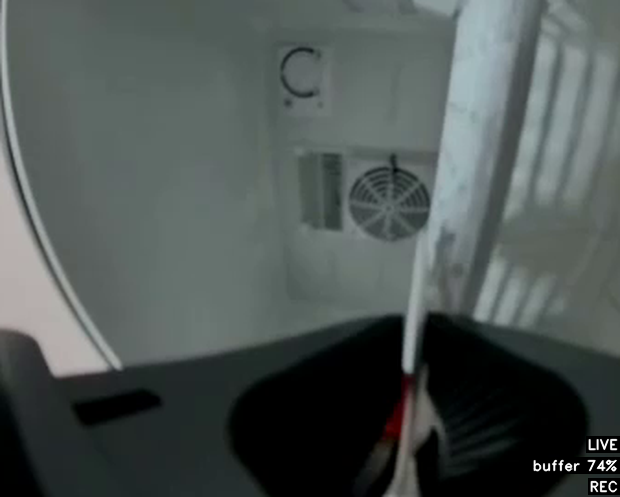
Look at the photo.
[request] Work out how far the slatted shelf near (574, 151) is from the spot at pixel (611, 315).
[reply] 17.7 centimetres.
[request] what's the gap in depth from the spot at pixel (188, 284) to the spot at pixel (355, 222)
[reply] 5.9 centimetres.
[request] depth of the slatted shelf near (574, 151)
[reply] 16.3 centimetres.
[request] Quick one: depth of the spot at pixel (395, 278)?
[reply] 31.7 centimetres.
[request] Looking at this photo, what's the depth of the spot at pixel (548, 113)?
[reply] 15.7 centimetres.
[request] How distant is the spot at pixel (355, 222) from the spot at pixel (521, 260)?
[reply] 19.0 centimetres.
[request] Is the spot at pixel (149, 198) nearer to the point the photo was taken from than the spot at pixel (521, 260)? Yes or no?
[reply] Yes.
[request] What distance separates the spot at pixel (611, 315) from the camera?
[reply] 17.4 centimetres.
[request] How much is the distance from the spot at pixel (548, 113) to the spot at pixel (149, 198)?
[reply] 31.5 centimetres.
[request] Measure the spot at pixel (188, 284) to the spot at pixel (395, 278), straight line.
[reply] 21.1 centimetres.
